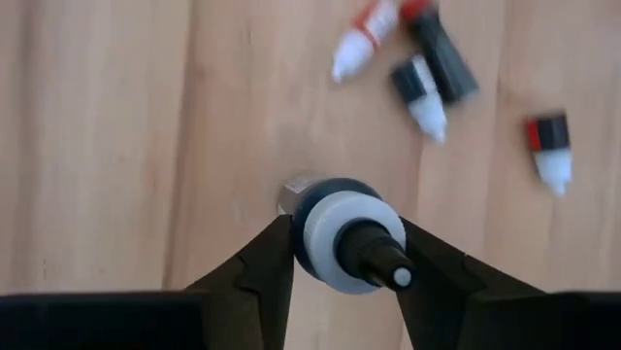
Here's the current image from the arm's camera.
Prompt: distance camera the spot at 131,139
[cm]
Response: 16.3 cm

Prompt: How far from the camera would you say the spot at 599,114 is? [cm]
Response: 20.6 cm

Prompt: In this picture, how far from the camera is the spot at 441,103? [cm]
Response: 18.1 cm

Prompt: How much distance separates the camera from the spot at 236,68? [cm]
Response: 17.1 cm

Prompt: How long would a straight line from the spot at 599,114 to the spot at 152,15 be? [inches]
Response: 11.0 in

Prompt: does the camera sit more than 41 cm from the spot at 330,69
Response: no

